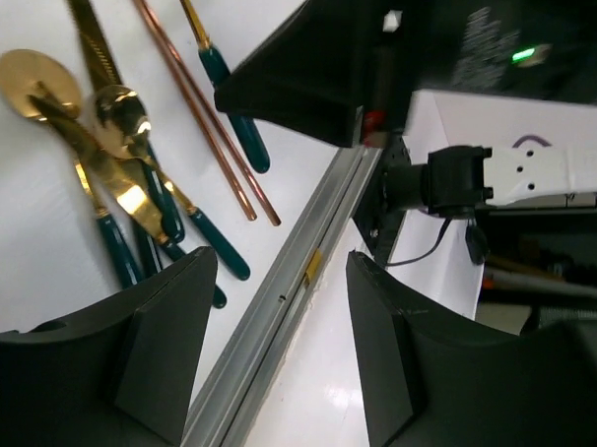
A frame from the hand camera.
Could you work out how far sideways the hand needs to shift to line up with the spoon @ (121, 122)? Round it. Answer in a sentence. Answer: I'd say 4 in to the left.
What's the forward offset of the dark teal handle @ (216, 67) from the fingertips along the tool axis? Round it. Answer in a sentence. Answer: I'd say 4 in.
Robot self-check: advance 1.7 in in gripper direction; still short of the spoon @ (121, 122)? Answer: Yep.
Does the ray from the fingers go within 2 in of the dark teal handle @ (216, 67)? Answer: Yep.
